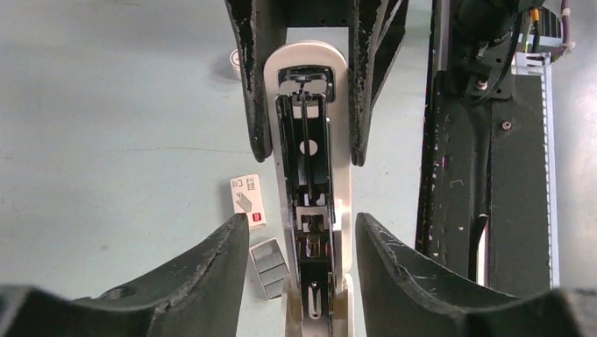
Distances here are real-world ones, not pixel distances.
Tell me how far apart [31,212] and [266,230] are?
26.1 centimetres

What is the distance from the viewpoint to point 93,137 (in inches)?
17.33

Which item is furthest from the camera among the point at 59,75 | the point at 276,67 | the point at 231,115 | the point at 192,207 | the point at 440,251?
the point at 59,75

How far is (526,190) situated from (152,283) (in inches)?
16.13

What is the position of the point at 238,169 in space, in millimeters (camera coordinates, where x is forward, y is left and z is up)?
(418, 67, -1)

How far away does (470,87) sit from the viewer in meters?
0.414

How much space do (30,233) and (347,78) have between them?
1.395 ft

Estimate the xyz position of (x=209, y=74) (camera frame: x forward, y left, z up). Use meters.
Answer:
(0.459, 0.108, 0.113)

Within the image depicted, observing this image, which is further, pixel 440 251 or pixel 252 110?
pixel 440 251

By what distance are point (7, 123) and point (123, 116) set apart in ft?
0.459

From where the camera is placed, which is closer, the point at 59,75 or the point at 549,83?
the point at 549,83

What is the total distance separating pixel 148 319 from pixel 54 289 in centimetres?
40.9

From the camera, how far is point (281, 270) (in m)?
0.370

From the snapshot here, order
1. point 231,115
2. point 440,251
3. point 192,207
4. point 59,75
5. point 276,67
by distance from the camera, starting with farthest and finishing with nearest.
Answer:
point 59,75, point 231,115, point 192,207, point 440,251, point 276,67

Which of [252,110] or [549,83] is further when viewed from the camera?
[549,83]

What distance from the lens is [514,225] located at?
1.239 ft

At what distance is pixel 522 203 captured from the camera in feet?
1.260

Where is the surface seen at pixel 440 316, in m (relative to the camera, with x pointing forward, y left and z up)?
(0.062, -0.024, -0.025)

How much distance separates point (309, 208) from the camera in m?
0.137

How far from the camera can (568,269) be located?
1.199 feet

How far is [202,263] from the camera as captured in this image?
0.308 ft

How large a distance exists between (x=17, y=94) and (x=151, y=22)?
184 millimetres

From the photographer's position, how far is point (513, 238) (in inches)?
14.71
